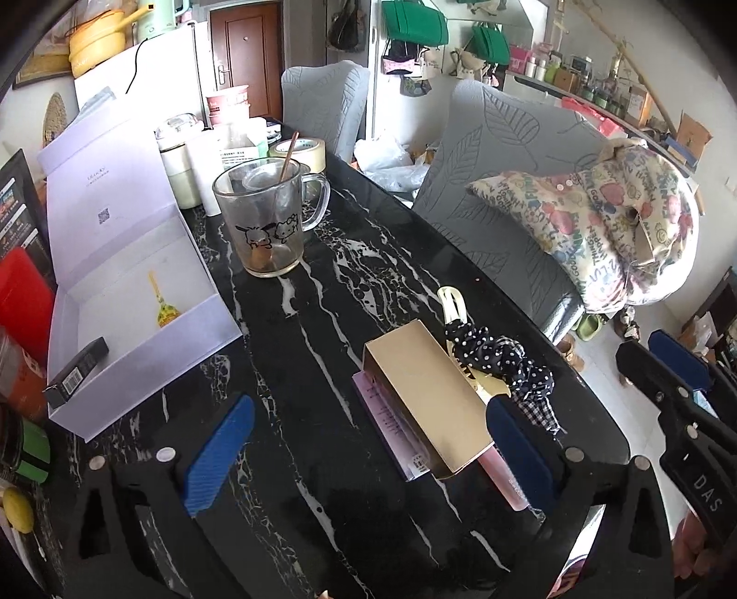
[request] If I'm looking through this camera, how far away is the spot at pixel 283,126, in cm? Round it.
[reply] About 72 cm.
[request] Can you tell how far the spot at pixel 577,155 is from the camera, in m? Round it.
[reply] About 0.30 m.
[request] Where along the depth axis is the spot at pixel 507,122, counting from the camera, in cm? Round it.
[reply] About 38 cm.
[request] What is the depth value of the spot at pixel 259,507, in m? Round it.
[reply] About 0.16 m.
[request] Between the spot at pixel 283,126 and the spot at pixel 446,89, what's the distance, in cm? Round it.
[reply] About 173 cm.
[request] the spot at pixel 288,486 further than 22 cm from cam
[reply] No.
